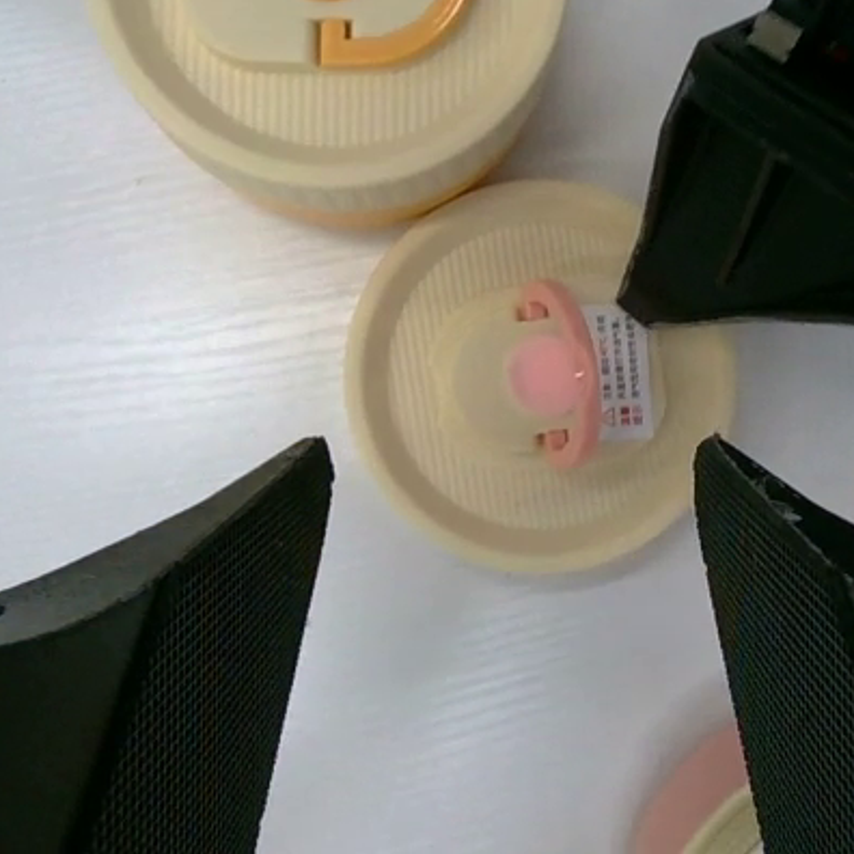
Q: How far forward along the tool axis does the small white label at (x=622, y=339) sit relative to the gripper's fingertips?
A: about 8.1 cm
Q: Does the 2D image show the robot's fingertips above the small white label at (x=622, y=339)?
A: no
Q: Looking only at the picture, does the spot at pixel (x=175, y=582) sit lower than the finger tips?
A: yes
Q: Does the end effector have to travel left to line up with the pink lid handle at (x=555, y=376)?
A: no
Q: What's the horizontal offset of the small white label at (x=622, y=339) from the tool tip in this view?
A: 3.2 cm right
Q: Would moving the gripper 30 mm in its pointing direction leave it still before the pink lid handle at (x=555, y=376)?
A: yes
